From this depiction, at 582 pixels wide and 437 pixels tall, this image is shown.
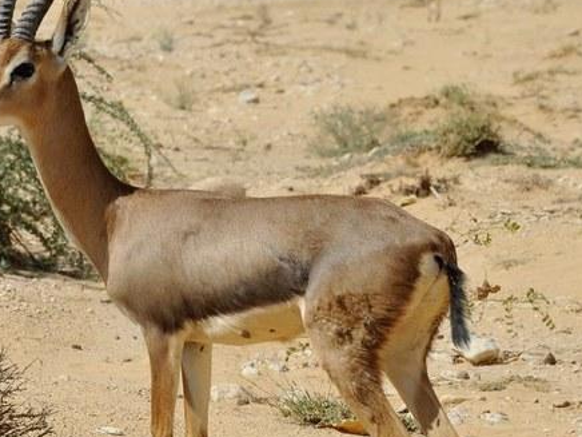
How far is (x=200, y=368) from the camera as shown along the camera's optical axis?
45.9 feet

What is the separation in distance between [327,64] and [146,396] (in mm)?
20451

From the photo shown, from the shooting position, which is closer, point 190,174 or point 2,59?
point 2,59

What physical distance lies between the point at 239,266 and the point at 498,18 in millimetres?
30558

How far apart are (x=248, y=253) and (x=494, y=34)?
92.6 ft

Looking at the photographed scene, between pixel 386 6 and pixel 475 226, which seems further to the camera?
pixel 386 6

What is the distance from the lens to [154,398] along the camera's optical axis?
13.4 m

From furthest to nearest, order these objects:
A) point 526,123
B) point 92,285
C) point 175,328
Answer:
1. point 526,123
2. point 92,285
3. point 175,328

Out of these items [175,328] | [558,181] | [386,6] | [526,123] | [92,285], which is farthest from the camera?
[386,6]

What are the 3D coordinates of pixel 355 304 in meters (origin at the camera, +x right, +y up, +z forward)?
(0.24, -0.32, 12.52)

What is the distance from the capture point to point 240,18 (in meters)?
42.7

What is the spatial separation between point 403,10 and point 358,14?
122 centimetres

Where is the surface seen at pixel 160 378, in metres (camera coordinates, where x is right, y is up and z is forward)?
(-0.52, -0.63, 13.28)

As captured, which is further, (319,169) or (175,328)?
(319,169)

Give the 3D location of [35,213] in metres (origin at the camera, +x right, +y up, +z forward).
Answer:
(-1.77, 0.04, 23.24)

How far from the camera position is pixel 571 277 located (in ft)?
71.7

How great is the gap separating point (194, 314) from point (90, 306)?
779 cm

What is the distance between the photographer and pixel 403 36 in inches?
1609

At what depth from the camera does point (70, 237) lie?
1446 centimetres

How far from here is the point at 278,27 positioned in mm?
41901

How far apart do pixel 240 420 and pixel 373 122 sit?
1546 cm

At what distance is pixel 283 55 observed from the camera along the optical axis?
125 feet

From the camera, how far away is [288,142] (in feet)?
107
